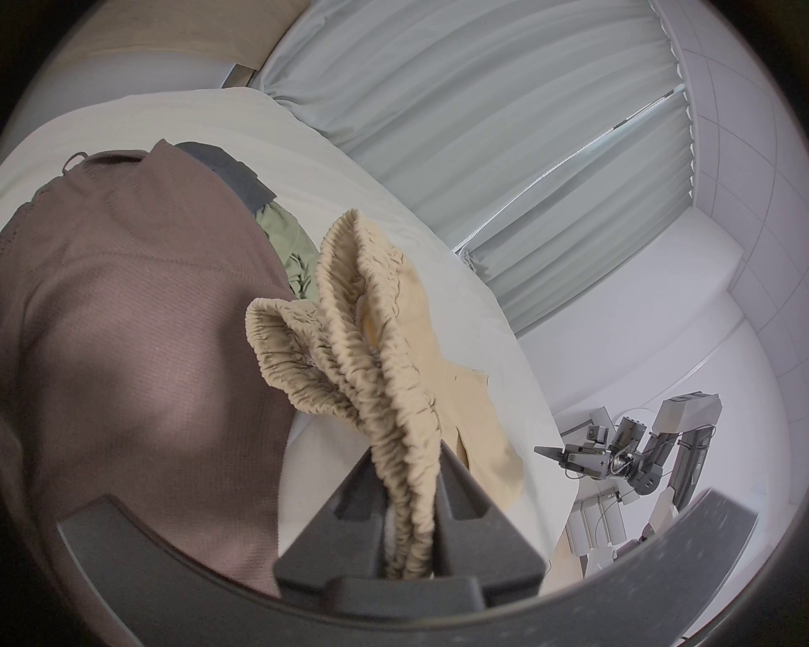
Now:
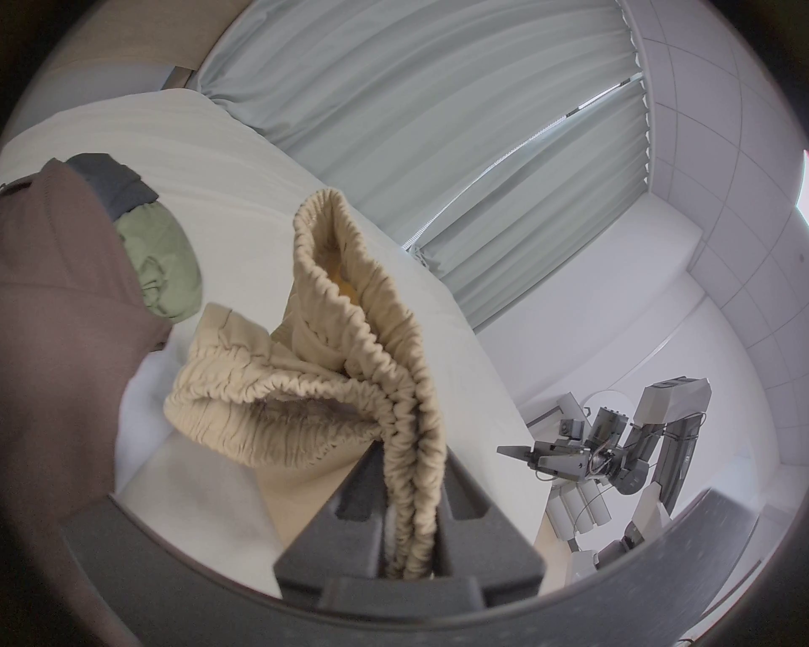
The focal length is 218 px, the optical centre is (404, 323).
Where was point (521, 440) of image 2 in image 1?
[554, 443]
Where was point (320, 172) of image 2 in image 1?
[380, 176]
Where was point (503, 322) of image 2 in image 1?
[544, 330]
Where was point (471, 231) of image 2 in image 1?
[520, 237]
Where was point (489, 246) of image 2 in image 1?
[536, 253]
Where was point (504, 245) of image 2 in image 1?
[551, 253]
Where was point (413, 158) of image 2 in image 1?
[469, 165]
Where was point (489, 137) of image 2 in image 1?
[541, 147]
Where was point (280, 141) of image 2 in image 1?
[343, 144]
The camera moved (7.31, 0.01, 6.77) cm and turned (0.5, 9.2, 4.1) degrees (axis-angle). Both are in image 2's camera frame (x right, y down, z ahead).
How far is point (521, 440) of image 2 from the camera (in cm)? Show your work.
Same point in image 1: (554, 443)
Lens distortion: too large to triangulate
Estimated depth ~ 74.8 cm
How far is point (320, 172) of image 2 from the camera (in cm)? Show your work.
Same point in image 1: (380, 176)
Lens distortion: too large to triangulate
Estimated depth ~ 87.8 cm
